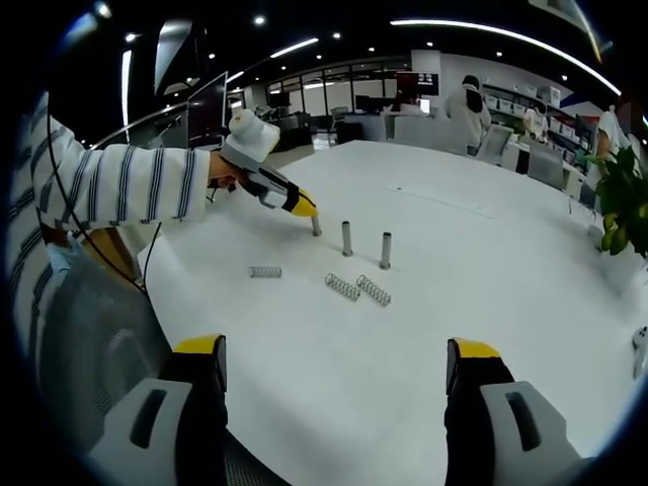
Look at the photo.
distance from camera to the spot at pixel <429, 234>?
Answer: 0.366 m
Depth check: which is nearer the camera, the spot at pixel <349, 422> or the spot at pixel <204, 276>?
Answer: the spot at pixel <349, 422>
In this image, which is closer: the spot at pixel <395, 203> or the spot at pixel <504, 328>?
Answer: the spot at pixel <504, 328>
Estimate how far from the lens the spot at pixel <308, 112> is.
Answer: 5.070 m
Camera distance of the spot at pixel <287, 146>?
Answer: 4.636 m
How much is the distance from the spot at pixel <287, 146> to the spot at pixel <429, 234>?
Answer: 5.052 m
